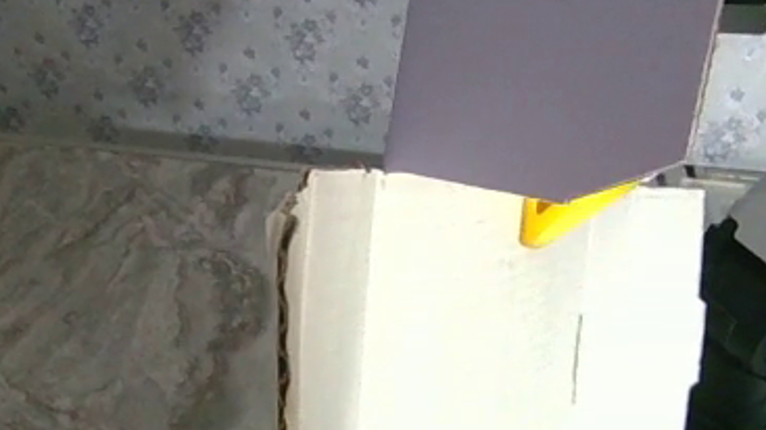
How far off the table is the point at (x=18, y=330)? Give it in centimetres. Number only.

0.0

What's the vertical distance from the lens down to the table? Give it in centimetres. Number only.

45.5

